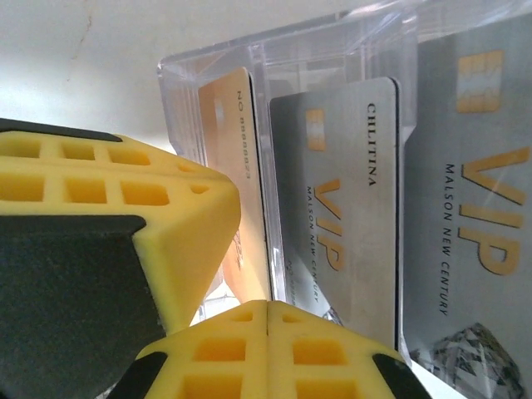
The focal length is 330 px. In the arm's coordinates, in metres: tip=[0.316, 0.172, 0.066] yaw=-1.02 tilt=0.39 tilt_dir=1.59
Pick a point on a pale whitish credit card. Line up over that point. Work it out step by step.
Pale whitish credit card: at (335, 135)
Spot straight below the gripper: (288, 283)
Error right in the image ≈ 0.014 m
Error up in the image ≈ 0.051 m
Image right, in the arm's axes = (cos(yaw), sin(yaw)) = (cos(-1.02), sin(-1.02)) = (0.523, -0.852)
Image up, in the arm's axes = (-sin(yaw), cos(yaw)) = (0.852, 0.523)
Move = error right × image right + error up × image up = 0.014 × (0.523, -0.852) + 0.051 × (0.852, 0.523) = (0.051, 0.015) m
Goal = tip + move = (0.316, 0.172) + (0.051, 0.015) = (0.367, 0.187) m
Length of the move = √(0.051² + 0.015²) = 0.053 m
Lined up before moving (within 0.02 m)? 0.053 ≥ 0.02, so no
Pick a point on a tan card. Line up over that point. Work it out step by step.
Tan card: at (226, 105)
Spot straight below the gripper: (288, 283)
Error right in the image ≈ -0.020 m
Error up in the image ≈ 0.058 m
Image right, in the arm's axes = (cos(yaw), sin(yaw)) = (cos(-1.02), sin(-1.02)) = (0.523, -0.852)
Image up, in the arm's axes = (-sin(yaw), cos(yaw)) = (0.852, 0.523)
Move = error right × image right + error up × image up = -0.020 × (0.523, -0.852) + 0.058 × (0.852, 0.523) = (0.039, 0.047) m
Goal = tip + move = (0.316, 0.172) + (0.039, 0.047) = (0.355, 0.219) m
Length of the move = √(0.039² + 0.047²) = 0.061 m
Lined up before moving (within 0.02 m)? 0.061 ≥ 0.02, so no
